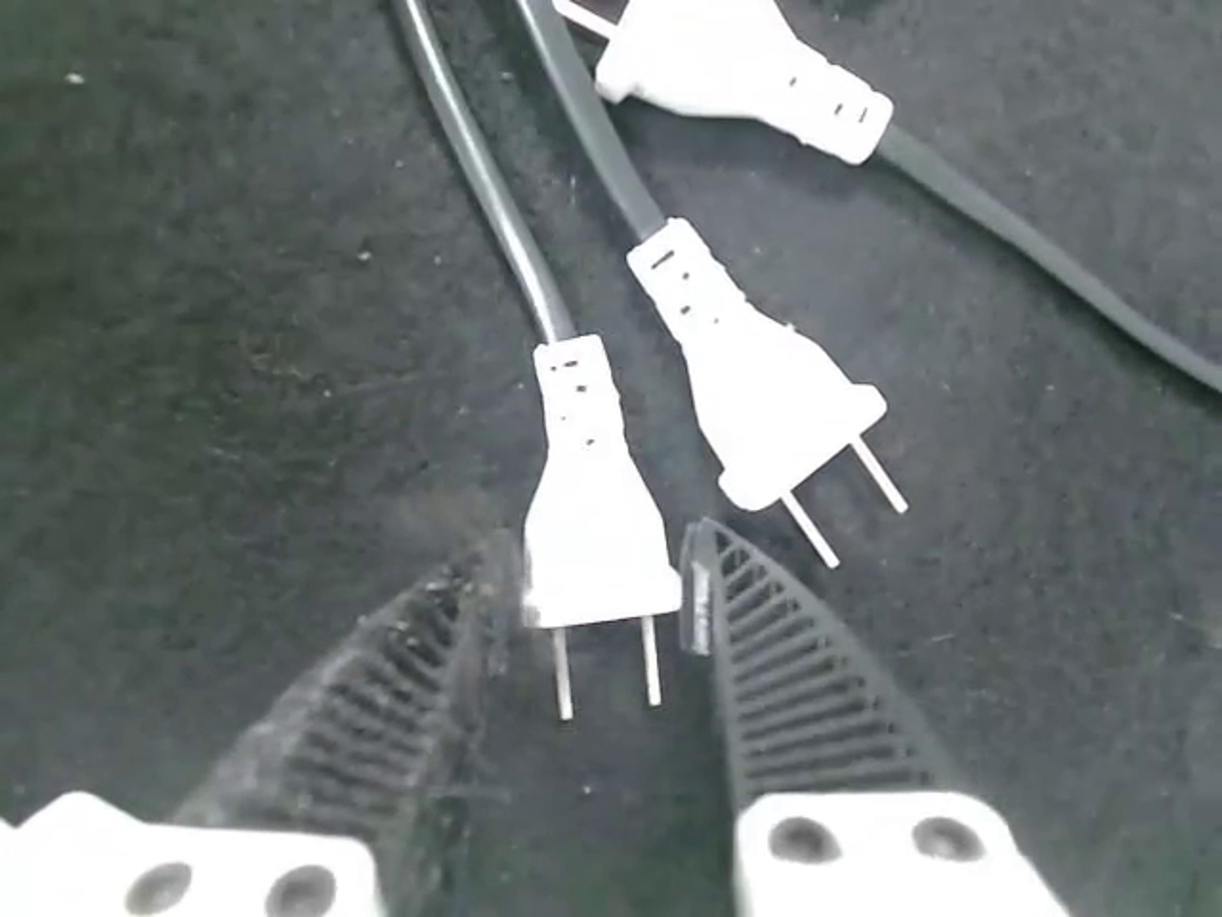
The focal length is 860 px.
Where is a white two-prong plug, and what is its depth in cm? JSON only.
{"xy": [600, 568], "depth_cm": 11.5}
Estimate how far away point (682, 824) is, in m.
0.135
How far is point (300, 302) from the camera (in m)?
0.121
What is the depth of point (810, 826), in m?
0.077
